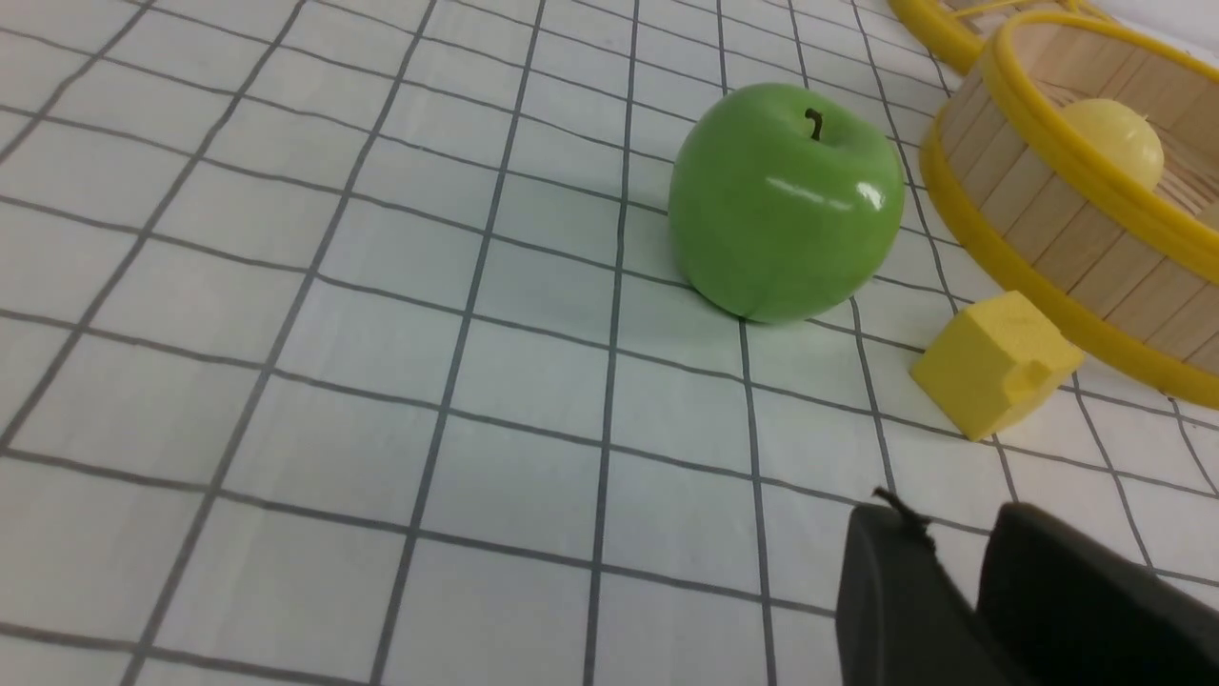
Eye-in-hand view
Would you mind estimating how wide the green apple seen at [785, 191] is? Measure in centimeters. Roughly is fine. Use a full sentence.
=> The real width of the green apple seen at [785, 191] is roughly 8 centimeters.
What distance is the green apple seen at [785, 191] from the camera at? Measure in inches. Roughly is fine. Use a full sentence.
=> The green apple seen at [785, 191] lies at roughly 10 inches from the camera.
